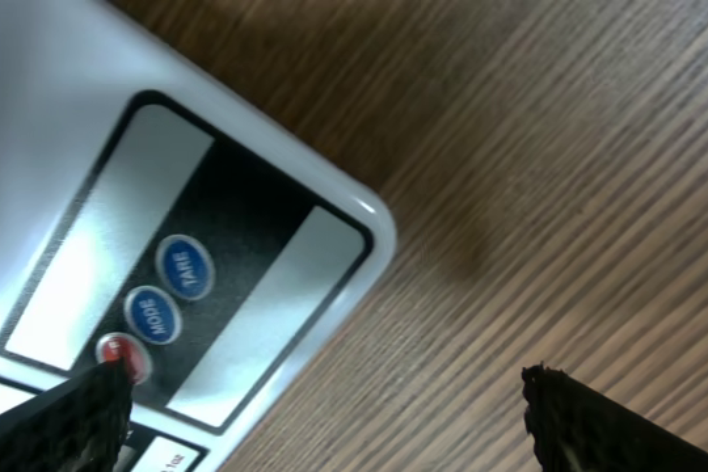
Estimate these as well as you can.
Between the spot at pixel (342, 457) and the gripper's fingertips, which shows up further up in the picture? the gripper's fingertips
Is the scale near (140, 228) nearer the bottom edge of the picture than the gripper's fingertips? no
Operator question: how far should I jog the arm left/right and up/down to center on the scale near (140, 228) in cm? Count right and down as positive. -3.8, -3.6
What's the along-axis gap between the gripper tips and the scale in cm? 0.6
